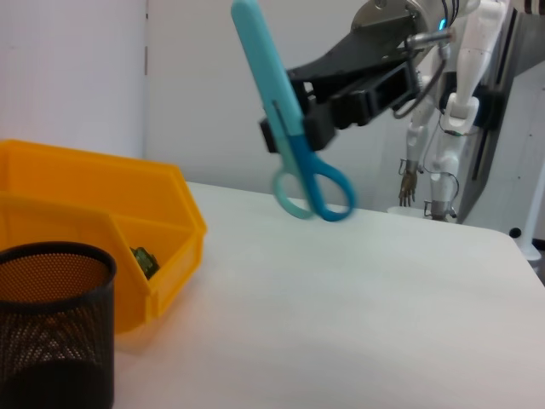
In this image, the depth of the point at [100, 66] is roughly 69.8 centimetres.
The depth of the point at [140, 58] is 80.8 centimetres.
The point at [467, 156] and the point at [74, 343] are 188.9 centimetres apart.
The range from the camera to the point at [96, 290] is 30.8 centimetres.
The actual distance between the point at [426, 262] and the point at [249, 286] is close to 23.9 centimetres.
The point at [467, 156] lies at roughly 196.7 centimetres from the camera.
The z-distance from the camera to the point at [74, 343] is 31.3 centimetres.
The distance between the lens and the point at [426, 262] is 64.3 centimetres.
